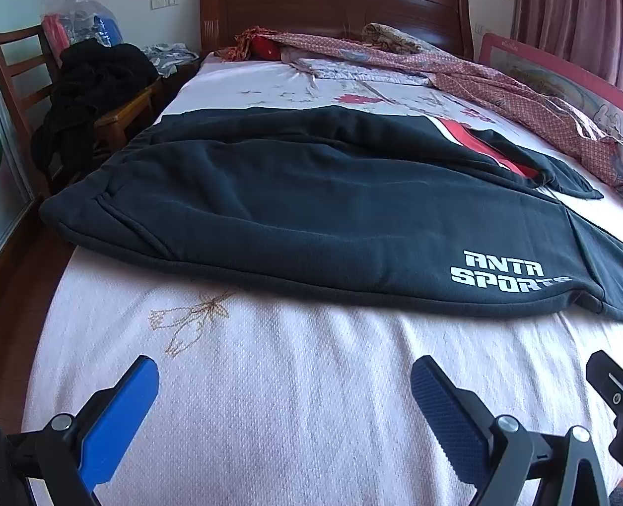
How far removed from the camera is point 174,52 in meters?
1.144

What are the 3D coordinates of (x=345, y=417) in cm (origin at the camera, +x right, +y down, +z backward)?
(1.9, 8.6, -14.4)

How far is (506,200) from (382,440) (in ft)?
0.974

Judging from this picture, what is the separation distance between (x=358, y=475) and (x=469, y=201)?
10.58 inches

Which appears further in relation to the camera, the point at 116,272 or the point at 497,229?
the point at 497,229

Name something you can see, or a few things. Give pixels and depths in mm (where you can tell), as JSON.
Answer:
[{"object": "pale pink bed sheet", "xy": [283, 413], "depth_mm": 142}, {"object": "wooden chair", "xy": [35, 81]}]

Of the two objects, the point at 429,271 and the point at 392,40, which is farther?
the point at 392,40

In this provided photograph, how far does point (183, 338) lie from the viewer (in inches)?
6.53

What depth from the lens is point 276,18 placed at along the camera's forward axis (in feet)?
4.418

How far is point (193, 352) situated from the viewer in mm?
160

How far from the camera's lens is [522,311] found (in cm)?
20.2

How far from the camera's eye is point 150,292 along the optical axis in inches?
7.32

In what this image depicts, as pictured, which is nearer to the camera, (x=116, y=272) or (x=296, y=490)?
(x=296, y=490)

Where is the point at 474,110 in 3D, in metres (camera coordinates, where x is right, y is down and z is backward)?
(0.487, -0.427, -0.744)

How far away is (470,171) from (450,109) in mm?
491

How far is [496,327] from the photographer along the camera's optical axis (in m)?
0.199

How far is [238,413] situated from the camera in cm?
13.9

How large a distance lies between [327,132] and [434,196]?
12.4 centimetres
